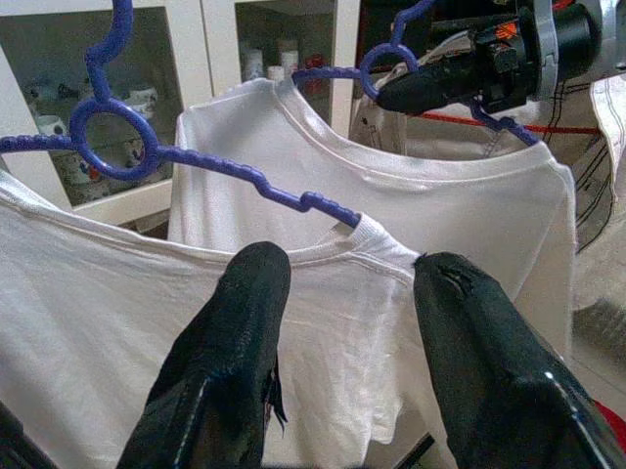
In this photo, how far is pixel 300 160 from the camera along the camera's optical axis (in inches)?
13.91

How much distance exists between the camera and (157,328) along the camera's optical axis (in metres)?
0.294

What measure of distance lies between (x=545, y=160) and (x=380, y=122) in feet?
0.666

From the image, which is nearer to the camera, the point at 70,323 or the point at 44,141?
the point at 44,141

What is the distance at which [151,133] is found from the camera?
19.0cm

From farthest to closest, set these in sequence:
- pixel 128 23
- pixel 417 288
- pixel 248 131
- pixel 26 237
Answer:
pixel 248 131 > pixel 26 237 > pixel 128 23 > pixel 417 288

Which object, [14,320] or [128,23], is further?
[14,320]

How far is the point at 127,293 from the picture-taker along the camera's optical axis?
276mm

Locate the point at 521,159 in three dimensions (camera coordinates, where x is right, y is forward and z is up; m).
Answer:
(0.179, 0.337, 0.066)

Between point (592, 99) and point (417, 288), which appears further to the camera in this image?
point (592, 99)

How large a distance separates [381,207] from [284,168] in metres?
0.096

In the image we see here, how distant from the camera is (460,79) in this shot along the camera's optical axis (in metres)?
0.275

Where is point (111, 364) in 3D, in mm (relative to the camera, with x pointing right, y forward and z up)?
(-162, 315, -103)

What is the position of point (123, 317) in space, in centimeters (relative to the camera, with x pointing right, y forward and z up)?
(-14.0, 29.1, -6.0)

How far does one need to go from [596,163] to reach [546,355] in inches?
17.75

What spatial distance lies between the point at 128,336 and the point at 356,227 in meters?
0.201

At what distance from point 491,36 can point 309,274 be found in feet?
0.655

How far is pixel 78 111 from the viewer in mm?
188

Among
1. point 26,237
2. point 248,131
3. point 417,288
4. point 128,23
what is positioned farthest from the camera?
point 248,131

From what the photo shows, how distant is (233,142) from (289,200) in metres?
0.164

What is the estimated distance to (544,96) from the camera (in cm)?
27.1

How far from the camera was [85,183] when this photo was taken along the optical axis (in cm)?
72.8

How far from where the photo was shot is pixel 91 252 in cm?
25.5
